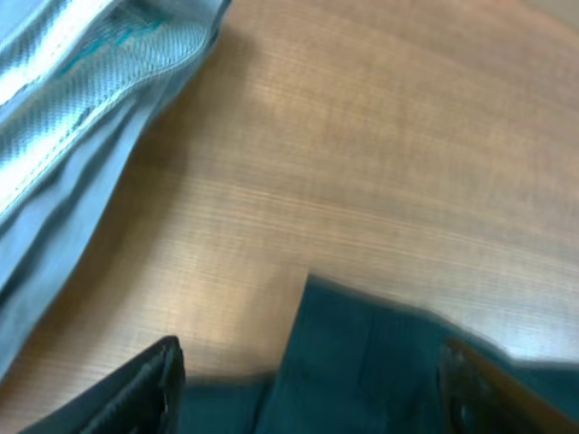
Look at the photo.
Q: Need the farther of point [367, 158] and the black fabric located at [374, 361] from the camera. Reply in plain English.
A: The farther one is point [367, 158].
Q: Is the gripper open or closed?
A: Open
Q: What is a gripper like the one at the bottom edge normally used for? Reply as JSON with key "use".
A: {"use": "grasping and holding objects"}
Q: How far is point [381, 158] from me, looking through this camera? Report lengths in inches. Reply in plain English.
A: Close to 9.7 inches.
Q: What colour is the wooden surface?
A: Light brown
